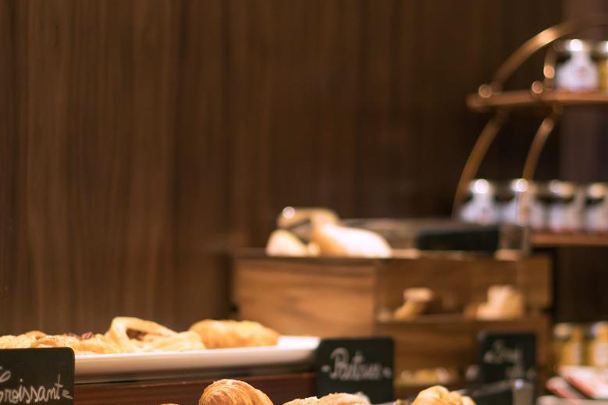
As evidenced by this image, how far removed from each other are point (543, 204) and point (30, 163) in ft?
3.76

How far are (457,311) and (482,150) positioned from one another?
68cm

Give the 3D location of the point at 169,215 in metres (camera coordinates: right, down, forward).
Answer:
(-0.22, 0.02, 2.13)

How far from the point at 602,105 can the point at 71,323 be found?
1.26 metres

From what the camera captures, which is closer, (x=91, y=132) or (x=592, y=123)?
(x=91, y=132)

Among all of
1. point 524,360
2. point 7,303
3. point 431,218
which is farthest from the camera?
point 431,218

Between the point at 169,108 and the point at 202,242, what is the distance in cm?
24

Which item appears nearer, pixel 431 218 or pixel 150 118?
pixel 150 118

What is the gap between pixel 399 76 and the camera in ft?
8.64

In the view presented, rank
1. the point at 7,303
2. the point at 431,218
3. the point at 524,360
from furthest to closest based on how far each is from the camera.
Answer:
the point at 431,218
the point at 524,360
the point at 7,303

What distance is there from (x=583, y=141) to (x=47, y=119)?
158 centimetres

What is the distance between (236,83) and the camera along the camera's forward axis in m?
2.26

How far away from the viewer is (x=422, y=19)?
269cm

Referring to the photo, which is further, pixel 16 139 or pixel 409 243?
pixel 409 243

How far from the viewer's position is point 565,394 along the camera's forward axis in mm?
2368

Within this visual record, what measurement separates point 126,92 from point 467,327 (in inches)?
27.6

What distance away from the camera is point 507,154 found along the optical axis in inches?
115

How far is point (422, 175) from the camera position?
2.70 m

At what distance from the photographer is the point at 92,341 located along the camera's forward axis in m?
1.63

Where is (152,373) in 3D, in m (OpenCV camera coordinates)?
(-0.19, 0.22, 1.67)

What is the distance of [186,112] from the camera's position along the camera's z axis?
2.16 metres

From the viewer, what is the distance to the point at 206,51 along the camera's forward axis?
86.9 inches

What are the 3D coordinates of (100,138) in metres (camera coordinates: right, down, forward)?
(-0.31, -0.10, 2.01)
